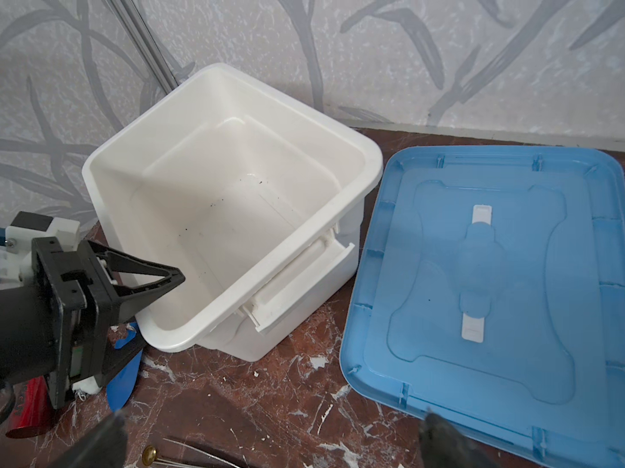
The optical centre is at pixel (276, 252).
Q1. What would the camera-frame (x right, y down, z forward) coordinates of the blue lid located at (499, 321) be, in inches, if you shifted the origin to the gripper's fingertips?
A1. (9.4, 0.3, 8.0)

